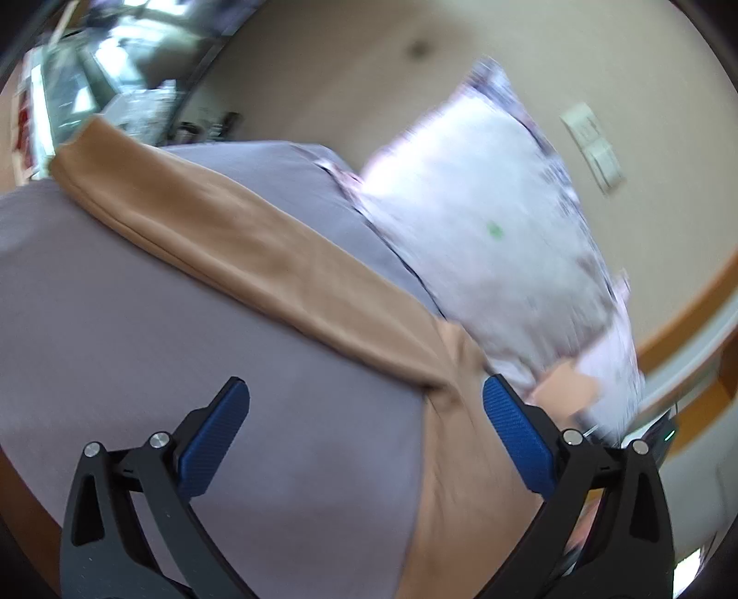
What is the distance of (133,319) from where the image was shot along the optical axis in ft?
0.361

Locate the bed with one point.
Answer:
(116, 323)

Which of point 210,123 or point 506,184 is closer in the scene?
point 506,184

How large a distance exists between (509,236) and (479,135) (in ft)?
0.531

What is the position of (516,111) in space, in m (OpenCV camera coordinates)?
(0.247, -0.313, 0.336)

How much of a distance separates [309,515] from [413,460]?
116mm

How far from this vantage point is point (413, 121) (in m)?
0.456

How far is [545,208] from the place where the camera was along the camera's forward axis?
0.348 meters

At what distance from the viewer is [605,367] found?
0.500 m

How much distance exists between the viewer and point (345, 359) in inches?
8.77

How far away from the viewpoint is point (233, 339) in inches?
6.16

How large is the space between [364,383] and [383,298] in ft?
0.342

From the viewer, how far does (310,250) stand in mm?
253

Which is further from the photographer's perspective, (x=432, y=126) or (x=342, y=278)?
(x=432, y=126)

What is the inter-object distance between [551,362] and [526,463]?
1.651ft

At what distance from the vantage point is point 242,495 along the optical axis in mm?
101

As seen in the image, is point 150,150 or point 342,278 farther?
point 342,278

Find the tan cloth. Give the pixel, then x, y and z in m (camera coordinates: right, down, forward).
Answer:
(258,258), at (-0.079, -0.033, 0.199)

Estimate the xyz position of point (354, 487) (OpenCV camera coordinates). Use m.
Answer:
(-0.007, 0.114, 0.149)
